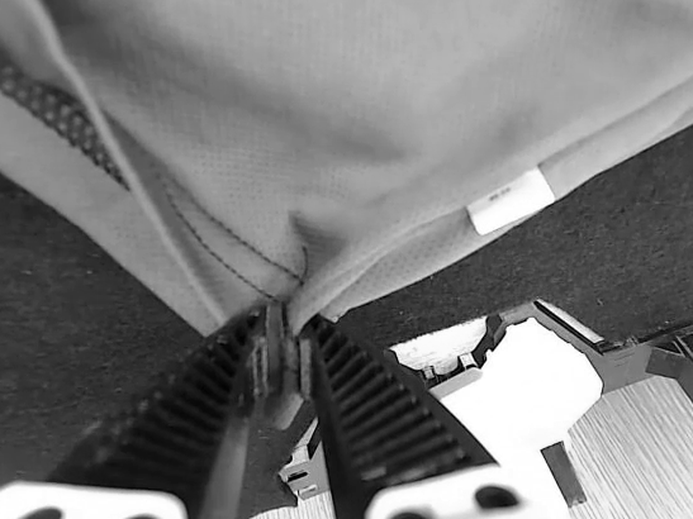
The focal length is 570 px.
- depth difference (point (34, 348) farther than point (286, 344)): 2 centimeters
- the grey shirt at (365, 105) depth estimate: 13 centimeters
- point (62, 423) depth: 18 centimeters
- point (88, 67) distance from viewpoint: 11 centimeters
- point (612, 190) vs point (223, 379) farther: point (612, 190)
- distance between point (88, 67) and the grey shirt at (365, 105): 6 centimeters
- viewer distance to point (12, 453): 18 centimeters
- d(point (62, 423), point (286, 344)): 9 centimeters
